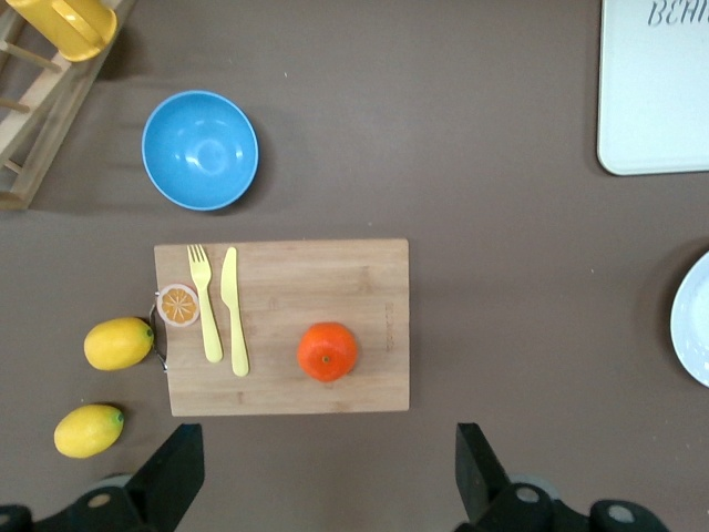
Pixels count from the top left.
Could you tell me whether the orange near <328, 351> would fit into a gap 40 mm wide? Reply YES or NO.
NO
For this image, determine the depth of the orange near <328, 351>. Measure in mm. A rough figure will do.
The camera is 519 mm from the orange near <328, 351>.
